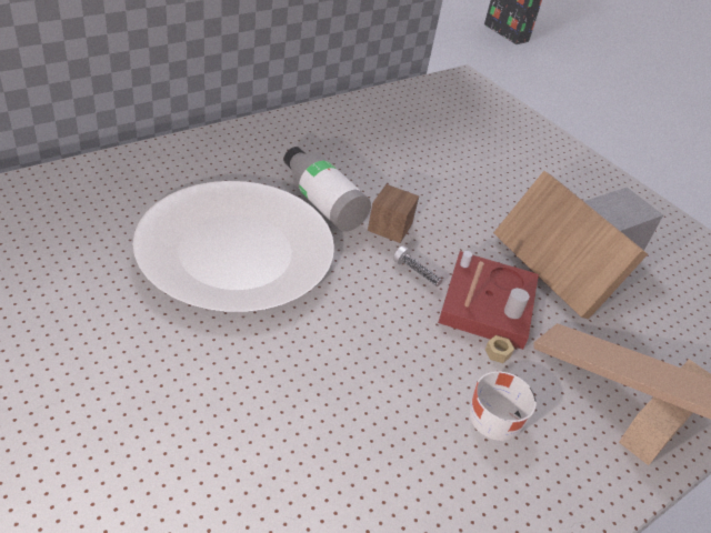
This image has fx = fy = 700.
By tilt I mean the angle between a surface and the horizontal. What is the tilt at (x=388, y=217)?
roughly 90°
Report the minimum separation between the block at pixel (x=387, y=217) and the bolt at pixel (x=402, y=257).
roughly 2.5 centimetres
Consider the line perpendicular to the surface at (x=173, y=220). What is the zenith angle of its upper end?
roughly 20°
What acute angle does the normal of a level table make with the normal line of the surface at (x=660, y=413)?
roughly 0°
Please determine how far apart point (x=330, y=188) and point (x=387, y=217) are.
roughly 8.0 centimetres
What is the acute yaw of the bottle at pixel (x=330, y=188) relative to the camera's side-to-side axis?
roughly 53°
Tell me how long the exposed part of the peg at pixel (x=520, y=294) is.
roughly 2.8 centimetres
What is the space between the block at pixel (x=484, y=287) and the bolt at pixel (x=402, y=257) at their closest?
roughly 0.9 centimetres
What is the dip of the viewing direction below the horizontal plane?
roughly 42°
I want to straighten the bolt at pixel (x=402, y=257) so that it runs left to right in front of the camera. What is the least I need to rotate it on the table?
roughly 45°
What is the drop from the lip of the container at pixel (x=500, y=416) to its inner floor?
roughly 3.4 centimetres
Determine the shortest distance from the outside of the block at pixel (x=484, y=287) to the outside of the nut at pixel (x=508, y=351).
roughly 0.4 centimetres
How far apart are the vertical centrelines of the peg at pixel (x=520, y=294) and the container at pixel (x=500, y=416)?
roughly 13.8 centimetres
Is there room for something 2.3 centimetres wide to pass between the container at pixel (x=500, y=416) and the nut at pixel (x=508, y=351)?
yep
